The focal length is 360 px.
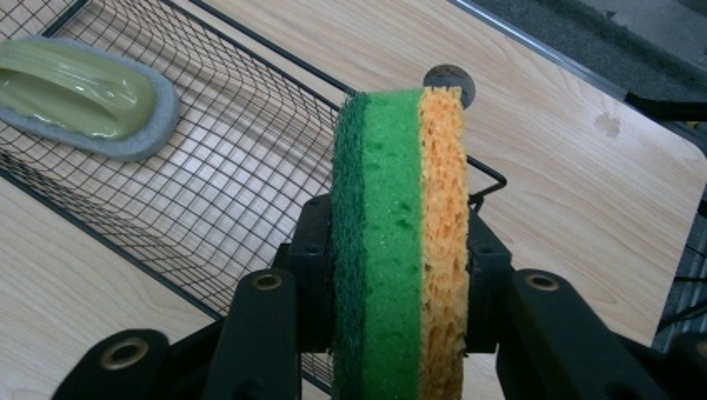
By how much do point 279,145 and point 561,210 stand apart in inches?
9.81

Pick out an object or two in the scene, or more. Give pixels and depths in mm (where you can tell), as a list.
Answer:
- scrubber [85, 92]: 251 mm
- small round grey cap [449, 80]

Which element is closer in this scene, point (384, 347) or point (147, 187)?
point (384, 347)

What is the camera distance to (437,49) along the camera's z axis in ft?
1.122

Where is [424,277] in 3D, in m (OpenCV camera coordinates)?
(0.013, 0.015, 0.068)

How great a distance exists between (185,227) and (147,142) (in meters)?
0.071

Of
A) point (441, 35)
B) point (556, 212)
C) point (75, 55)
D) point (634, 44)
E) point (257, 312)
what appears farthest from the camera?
point (634, 44)

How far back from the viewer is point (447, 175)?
0.070 meters

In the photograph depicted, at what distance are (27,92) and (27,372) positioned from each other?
197mm

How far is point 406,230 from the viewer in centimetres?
6.8

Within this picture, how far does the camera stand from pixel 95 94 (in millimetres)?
254

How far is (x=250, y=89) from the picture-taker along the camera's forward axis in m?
0.314

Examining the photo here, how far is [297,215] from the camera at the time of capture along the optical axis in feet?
0.954

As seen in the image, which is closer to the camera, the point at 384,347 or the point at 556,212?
the point at 384,347

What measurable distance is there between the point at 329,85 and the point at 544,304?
0.940 feet

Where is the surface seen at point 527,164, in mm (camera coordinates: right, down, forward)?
(156, -32, 322)

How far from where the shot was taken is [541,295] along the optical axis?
0.222 feet

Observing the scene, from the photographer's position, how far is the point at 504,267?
0.076 metres
